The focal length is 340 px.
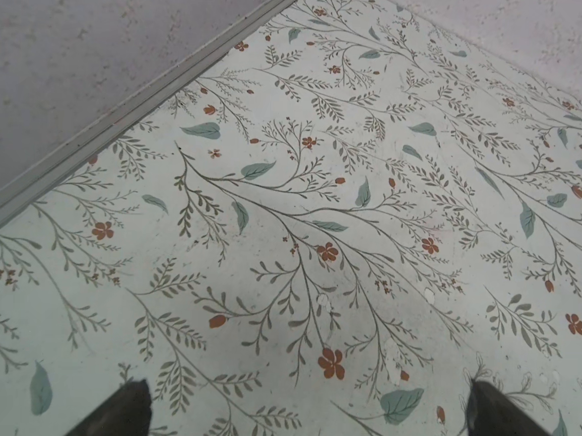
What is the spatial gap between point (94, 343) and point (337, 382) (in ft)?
0.492

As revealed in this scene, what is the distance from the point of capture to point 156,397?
0.202m

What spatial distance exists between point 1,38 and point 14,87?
36mm

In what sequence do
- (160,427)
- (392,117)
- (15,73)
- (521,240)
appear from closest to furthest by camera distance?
(160,427) < (15,73) < (521,240) < (392,117)

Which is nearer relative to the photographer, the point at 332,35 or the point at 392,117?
the point at 392,117

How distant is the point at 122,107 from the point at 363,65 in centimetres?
26.6

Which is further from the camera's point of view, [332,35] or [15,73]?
[332,35]

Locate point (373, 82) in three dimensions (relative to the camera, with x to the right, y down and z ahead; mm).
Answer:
(94, -145, 376)

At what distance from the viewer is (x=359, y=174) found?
12.12 inches

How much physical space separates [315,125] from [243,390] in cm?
22.5

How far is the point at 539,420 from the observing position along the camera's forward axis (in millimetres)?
226

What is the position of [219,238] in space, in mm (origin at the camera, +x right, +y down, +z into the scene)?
(-53, 14, 256)

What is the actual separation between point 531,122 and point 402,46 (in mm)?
180

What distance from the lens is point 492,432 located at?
0.082m

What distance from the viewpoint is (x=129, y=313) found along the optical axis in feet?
0.728

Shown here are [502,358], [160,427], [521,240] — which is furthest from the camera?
[521,240]

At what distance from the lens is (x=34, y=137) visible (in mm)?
303

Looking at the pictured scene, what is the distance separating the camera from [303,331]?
0.760ft

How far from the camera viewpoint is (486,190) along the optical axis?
32.2 centimetres

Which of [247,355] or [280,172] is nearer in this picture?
[247,355]

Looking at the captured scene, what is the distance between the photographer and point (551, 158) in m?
0.362

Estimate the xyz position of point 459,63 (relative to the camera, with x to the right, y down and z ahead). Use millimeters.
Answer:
(220, -190, 425)

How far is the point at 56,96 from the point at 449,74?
422mm
